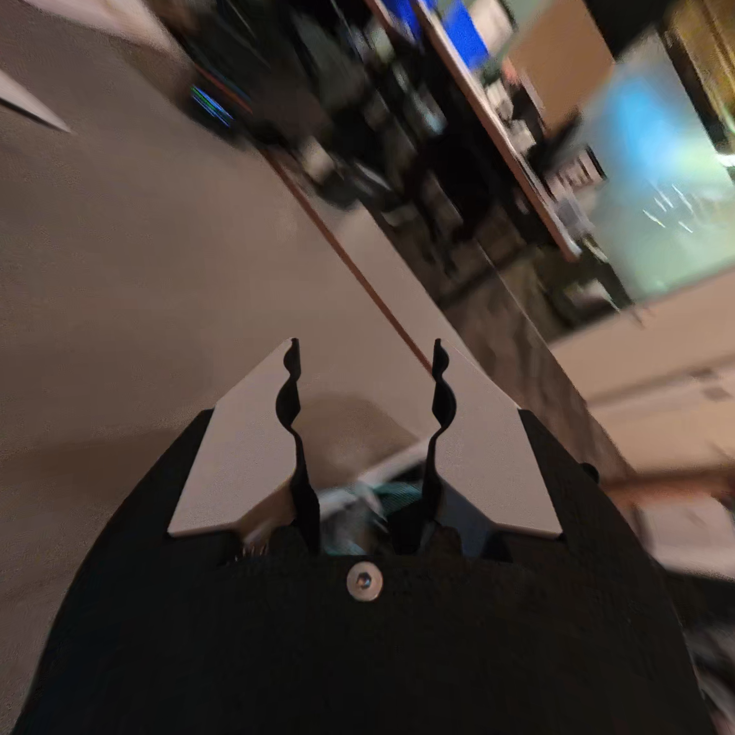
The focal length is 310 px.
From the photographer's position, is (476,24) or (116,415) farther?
(476,24)

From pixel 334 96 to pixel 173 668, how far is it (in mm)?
3156

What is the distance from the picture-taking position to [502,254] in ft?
11.931

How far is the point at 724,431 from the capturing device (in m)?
3.419

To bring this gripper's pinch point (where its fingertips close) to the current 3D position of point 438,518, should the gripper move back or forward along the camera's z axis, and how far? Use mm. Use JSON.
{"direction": "back", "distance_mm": 77}

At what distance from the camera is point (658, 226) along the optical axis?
9.432ft

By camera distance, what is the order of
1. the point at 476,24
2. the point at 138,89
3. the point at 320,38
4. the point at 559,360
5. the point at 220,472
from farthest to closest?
1. the point at 559,360
2. the point at 320,38
3. the point at 476,24
4. the point at 138,89
5. the point at 220,472

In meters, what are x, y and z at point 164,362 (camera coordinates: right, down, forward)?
(-0.172, -0.004, 0.261)

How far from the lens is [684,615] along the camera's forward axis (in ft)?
3.762

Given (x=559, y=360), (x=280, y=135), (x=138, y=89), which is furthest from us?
(x=559, y=360)

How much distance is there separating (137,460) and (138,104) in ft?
1.288

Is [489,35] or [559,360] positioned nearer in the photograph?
[489,35]

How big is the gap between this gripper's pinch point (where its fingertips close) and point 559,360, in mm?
4397

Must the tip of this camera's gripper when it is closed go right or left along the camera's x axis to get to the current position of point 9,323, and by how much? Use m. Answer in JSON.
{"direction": "left", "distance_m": 0.241}

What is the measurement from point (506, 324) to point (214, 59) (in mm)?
3214

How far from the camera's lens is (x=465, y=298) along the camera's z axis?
2710 millimetres

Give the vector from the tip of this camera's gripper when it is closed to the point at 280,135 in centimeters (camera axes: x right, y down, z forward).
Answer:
(-14.3, -36.6, 35.2)

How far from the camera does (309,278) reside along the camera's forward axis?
42.1 centimetres

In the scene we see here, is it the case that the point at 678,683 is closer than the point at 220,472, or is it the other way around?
the point at 678,683

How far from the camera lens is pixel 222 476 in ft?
0.237

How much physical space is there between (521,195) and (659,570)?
5.750 feet

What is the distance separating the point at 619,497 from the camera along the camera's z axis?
2.859 metres

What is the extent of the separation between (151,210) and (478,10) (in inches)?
102.37

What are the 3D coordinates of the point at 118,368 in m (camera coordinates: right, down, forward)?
(-0.193, 0.000, 0.238)

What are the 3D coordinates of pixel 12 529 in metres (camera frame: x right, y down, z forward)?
(-0.201, 0.092, 0.175)

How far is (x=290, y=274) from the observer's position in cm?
40.1

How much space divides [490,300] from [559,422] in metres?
1.388
